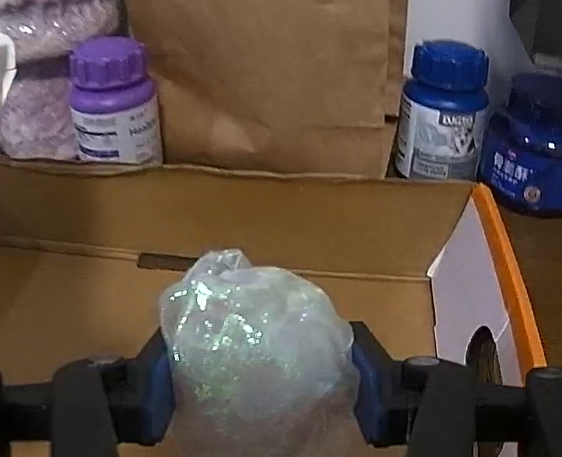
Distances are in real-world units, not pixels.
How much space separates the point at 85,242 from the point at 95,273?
0.078 feet

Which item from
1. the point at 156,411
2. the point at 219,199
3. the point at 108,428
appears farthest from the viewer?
the point at 219,199

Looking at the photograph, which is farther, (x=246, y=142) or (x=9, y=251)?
(x=246, y=142)

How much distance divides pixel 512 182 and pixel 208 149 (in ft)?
0.727

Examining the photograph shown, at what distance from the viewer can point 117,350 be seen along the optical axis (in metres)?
0.290

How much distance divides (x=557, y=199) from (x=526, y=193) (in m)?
0.024

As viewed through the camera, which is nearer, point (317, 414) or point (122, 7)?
point (317, 414)

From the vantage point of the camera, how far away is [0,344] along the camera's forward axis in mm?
287

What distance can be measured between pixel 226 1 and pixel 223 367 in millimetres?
306

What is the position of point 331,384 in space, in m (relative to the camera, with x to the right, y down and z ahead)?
(0.011, 0.033, 0.119)

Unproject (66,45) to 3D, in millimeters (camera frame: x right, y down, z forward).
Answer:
(-153, -129, 378)

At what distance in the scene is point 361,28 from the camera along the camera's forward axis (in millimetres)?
354

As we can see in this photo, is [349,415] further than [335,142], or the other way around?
[335,142]

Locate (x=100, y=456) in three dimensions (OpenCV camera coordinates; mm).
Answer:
(-23, 29, 67)

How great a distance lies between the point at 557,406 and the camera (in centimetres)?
7.8

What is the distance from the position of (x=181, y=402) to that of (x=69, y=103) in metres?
0.321

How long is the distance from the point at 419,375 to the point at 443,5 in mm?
367

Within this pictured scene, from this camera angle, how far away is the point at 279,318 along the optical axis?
0.403 ft

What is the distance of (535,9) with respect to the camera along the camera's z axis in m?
0.284

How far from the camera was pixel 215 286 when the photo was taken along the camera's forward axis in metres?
0.131

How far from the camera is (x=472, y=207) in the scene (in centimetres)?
28.9

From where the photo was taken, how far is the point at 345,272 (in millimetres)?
335

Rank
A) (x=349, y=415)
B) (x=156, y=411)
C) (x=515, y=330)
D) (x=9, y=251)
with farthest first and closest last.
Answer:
(x=9, y=251)
(x=515, y=330)
(x=349, y=415)
(x=156, y=411)
